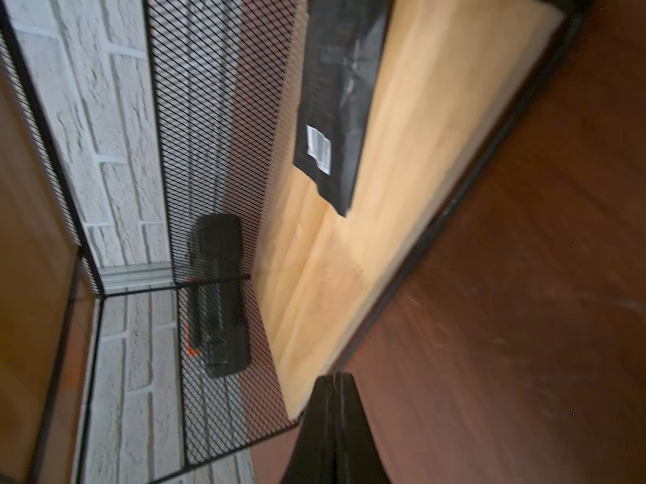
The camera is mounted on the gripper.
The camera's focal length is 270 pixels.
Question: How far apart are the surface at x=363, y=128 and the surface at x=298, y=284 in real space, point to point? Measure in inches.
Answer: 4.6 in

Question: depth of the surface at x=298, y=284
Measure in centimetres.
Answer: 20.1 cm

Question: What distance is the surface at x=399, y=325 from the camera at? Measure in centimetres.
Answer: 12.5 cm

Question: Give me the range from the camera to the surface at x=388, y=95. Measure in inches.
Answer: 4.2 in

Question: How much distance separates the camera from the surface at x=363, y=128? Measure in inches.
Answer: 4.7 in

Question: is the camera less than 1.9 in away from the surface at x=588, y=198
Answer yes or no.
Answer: No

